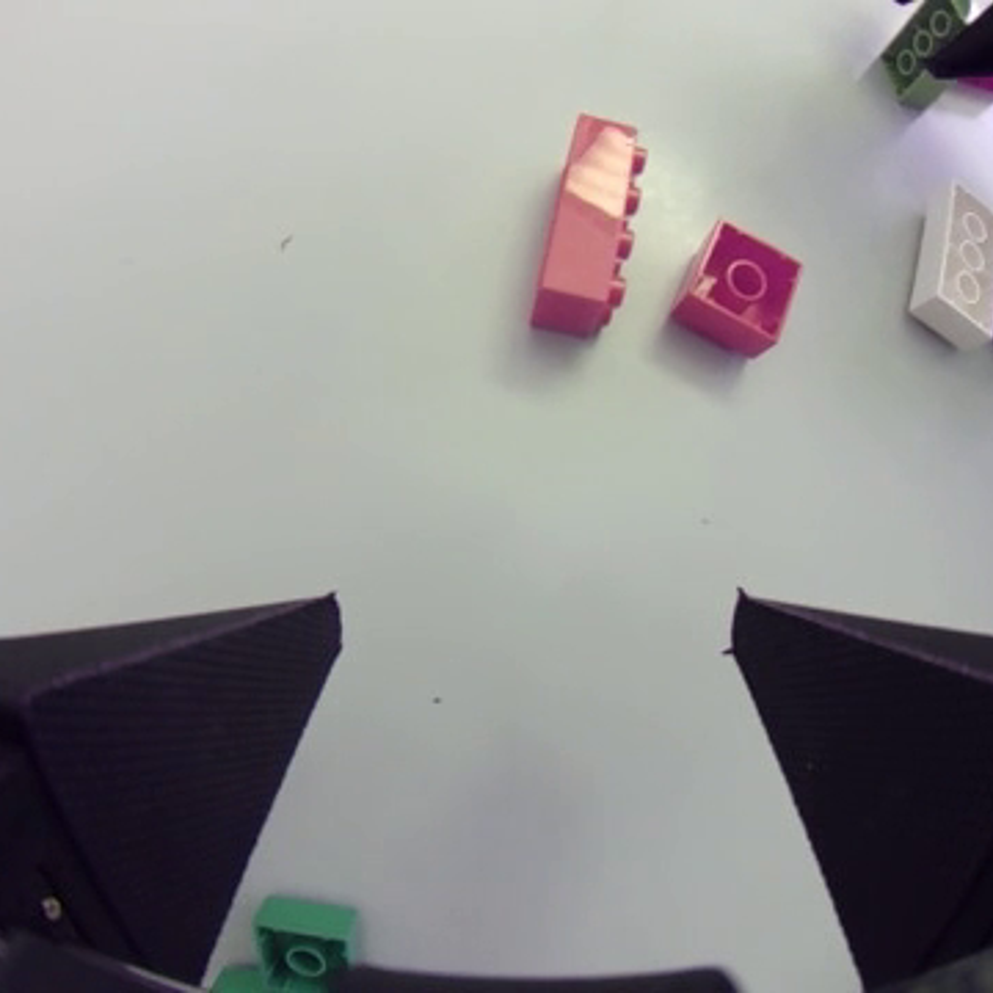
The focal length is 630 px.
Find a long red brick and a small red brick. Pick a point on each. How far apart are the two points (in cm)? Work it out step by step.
Long red brick: pixel (588, 224), depth ≈ 16.8 cm
Small red brick: pixel (740, 291), depth ≈ 18.8 cm
Offset in the image plane ≈ 5.2 cm
Depth offset = 18.8 − 16.8 = 2.0 cm
Straight-line distance = √(offset in the image plane² + depth offset²) = √(5.2² + 2.0²) = 5.6 cm
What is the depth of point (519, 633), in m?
0.181
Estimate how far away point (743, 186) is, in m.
0.209
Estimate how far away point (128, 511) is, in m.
0.175
